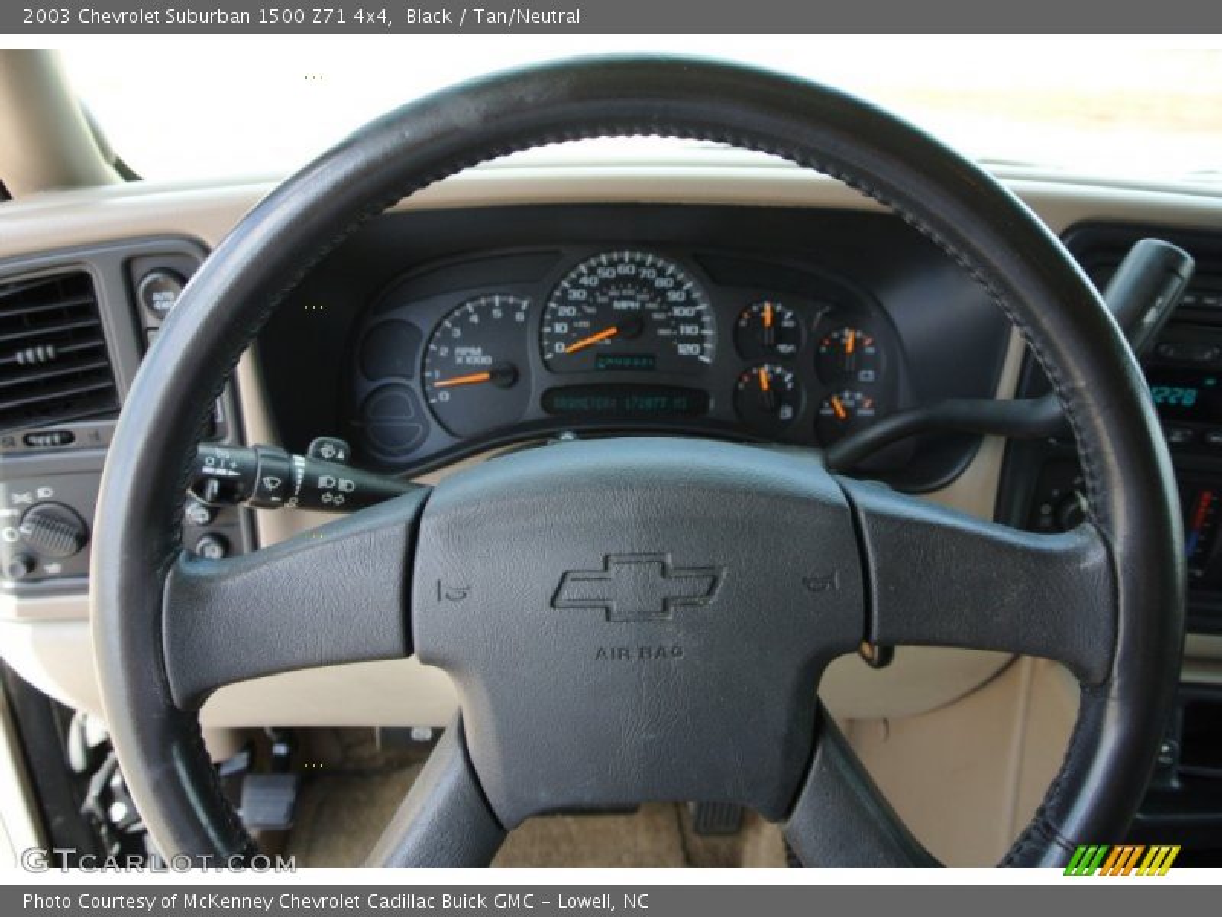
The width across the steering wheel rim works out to 39.1 cm.
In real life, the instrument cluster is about 31.1 cm long.
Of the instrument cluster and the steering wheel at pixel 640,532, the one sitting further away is the instrument cluster.
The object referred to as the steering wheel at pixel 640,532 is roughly 41.3 cm long.
